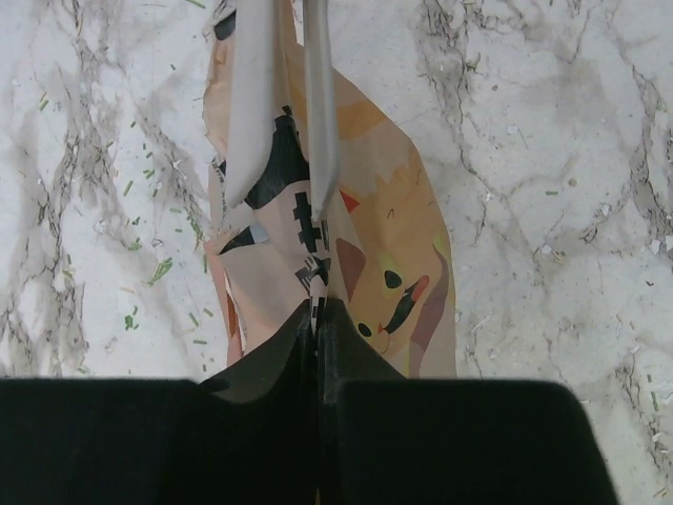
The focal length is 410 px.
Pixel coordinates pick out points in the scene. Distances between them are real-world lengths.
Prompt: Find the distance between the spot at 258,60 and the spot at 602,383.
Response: 278 mm

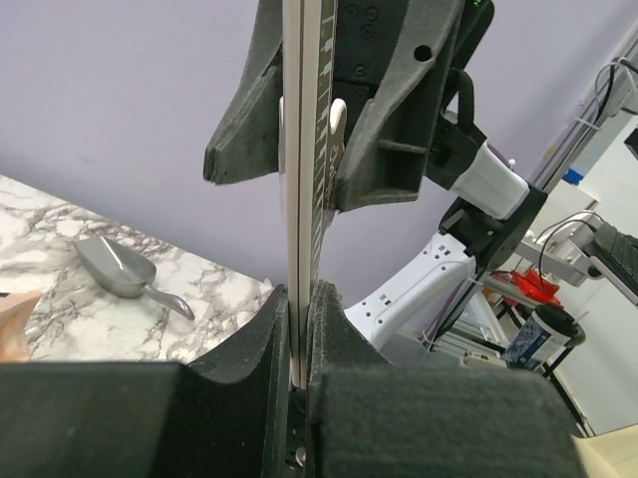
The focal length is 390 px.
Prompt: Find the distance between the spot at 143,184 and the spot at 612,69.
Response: 811 mm

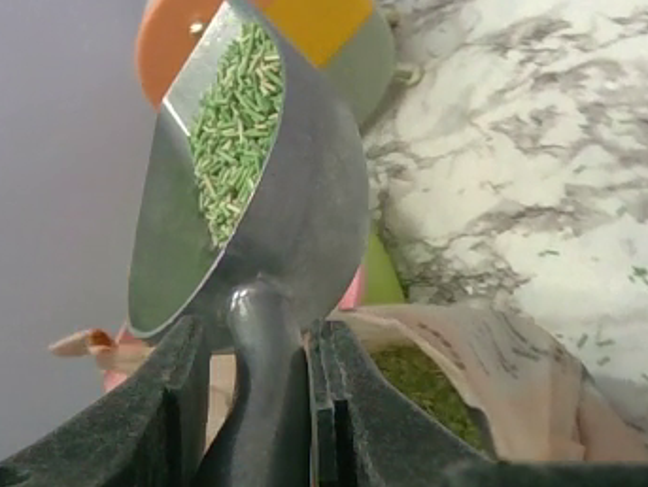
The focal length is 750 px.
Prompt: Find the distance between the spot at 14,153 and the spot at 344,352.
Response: 826 mm

